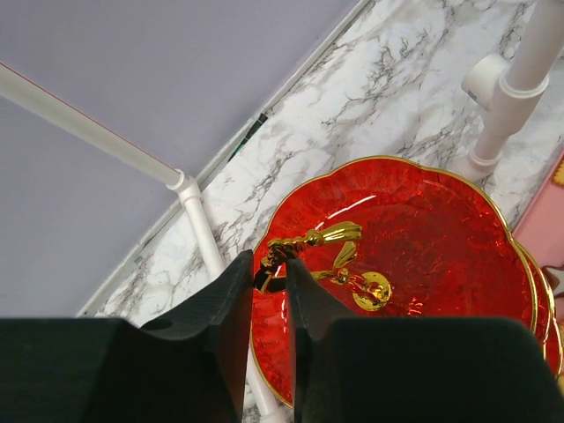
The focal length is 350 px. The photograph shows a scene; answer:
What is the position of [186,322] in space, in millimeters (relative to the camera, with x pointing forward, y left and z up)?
(75, 21, -23)

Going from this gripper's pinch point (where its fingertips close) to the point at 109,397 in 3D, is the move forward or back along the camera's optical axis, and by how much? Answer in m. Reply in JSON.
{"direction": "back", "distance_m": 0.113}

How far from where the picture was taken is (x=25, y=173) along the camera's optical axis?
376 mm

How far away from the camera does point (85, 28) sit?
1.070 feet

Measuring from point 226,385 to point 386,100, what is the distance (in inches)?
18.99

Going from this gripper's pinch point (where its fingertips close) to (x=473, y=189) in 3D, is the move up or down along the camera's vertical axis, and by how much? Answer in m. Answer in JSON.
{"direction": "up", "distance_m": 0.033}

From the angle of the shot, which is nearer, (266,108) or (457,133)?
(457,133)

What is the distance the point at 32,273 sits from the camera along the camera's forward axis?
47.0 cm

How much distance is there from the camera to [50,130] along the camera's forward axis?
1.195 ft

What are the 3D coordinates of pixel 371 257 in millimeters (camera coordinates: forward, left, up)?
(217, -54, -26)

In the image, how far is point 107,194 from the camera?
1.543 ft

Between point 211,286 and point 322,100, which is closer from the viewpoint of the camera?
point 211,286

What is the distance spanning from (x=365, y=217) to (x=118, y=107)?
332 millimetres

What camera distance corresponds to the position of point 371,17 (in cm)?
53.5

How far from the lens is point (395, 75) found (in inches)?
19.52

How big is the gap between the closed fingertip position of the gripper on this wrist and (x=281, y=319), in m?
0.100

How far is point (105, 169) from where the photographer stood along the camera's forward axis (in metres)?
0.442

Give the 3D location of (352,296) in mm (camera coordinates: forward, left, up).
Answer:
(213, -42, -50)

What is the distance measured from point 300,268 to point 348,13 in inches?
21.94

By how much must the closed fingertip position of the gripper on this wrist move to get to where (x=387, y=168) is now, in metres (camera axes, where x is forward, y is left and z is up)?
(0.068, -0.071, 0.048)

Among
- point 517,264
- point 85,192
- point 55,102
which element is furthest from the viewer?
point 85,192

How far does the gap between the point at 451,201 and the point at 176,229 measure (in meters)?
0.448

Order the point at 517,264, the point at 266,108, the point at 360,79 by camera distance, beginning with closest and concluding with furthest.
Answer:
the point at 517,264, the point at 360,79, the point at 266,108

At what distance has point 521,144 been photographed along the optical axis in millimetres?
416

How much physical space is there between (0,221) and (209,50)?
32.0 cm

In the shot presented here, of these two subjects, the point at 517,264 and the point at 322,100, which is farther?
the point at 322,100

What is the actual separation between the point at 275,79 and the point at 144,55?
0.731 feet
